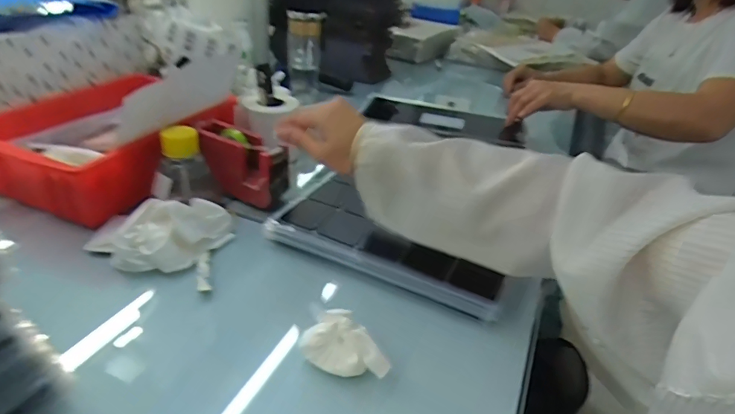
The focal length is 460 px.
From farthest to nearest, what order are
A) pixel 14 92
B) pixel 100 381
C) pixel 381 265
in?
pixel 100 381 > pixel 14 92 > pixel 381 265

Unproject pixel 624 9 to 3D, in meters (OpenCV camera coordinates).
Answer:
(0.779, -0.597, 1.409)

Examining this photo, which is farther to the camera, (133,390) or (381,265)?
(133,390)

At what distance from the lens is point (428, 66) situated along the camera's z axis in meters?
1.37

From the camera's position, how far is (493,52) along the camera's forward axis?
137.8cm

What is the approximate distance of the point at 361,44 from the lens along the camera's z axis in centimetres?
110.9

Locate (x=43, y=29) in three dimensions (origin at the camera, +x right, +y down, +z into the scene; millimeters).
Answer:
(-424, -232, 608)

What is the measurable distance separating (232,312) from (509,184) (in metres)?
1.07

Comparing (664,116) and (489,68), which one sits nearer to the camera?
(664,116)

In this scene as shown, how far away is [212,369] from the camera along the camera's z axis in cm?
132.3

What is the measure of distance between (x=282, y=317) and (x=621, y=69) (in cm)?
109.8

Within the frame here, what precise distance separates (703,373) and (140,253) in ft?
1.58

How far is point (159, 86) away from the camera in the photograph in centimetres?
72.3

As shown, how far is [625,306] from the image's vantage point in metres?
0.36

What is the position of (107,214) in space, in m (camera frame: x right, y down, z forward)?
(-0.306, 0.009, 0.547)

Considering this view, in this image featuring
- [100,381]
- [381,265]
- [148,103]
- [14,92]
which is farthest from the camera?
[100,381]

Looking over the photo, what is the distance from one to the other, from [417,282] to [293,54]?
67.1cm

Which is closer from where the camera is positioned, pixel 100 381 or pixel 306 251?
pixel 306 251

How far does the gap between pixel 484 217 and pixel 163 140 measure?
0.38 m

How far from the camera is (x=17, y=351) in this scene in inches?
12.97

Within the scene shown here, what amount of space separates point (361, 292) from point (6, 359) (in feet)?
1.01

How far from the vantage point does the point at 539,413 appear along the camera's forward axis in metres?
0.64

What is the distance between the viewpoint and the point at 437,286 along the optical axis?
1.517ft
